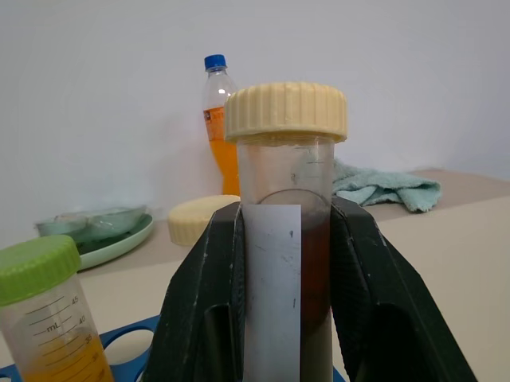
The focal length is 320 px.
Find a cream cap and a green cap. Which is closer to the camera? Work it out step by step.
Cream cap: at (279, 107), depth ~ 7.0 cm
Green cap: at (37, 264), depth ~ 10.8 cm
Comparison: 7.0 < 10.8
Closer to the camera: cream cap
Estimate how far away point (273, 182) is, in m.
0.076
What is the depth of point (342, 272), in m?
0.072
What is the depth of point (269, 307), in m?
0.075
